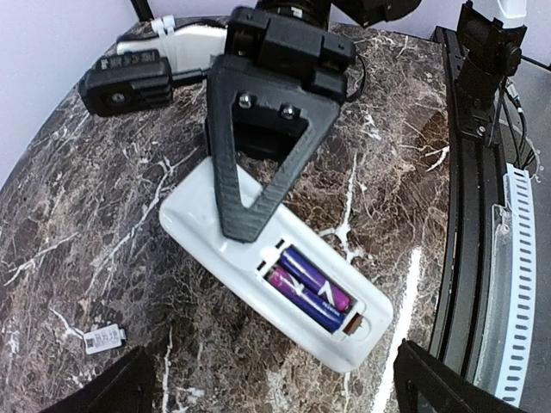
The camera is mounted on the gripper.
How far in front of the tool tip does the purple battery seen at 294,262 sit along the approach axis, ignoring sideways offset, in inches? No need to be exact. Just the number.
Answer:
2
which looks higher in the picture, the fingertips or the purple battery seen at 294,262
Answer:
the purple battery seen at 294,262
